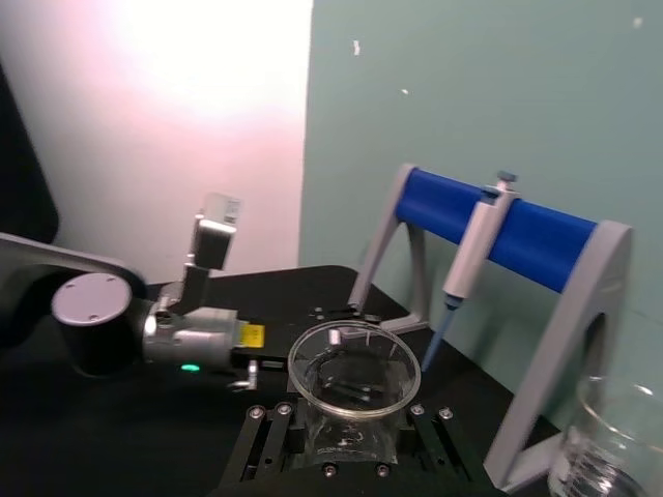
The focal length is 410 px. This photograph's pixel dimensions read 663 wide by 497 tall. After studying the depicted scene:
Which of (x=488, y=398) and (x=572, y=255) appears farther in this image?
(x=488, y=398)

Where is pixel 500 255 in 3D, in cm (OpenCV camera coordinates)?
(17.7, 0.7, 41.9)

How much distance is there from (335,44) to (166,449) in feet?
2.741

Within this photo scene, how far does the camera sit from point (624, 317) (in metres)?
0.419

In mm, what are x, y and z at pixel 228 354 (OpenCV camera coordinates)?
(-89, 94, 361)

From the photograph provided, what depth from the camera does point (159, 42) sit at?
86.8 cm

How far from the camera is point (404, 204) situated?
557 mm

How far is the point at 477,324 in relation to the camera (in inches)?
23.67

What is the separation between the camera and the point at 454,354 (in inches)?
24.53

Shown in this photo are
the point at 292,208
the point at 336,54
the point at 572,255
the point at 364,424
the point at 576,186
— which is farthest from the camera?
the point at 292,208

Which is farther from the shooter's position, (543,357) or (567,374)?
(567,374)

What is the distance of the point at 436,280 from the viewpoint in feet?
2.200

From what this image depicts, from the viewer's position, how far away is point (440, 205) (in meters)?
0.500

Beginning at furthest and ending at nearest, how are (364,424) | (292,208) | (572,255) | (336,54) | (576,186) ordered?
1. (292,208)
2. (336,54)
3. (576,186)
4. (572,255)
5. (364,424)

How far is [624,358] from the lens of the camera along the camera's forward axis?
0.422 meters

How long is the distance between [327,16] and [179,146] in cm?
45.2

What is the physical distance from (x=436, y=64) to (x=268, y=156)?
542 mm

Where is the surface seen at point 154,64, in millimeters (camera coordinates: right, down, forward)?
(-378, -401, 879)

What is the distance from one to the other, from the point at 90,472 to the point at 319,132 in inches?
32.35

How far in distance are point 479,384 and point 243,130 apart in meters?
0.778

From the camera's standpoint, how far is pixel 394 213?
0.568 m

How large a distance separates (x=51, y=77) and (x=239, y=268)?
1.981 ft

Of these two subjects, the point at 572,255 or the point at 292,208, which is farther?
the point at 292,208
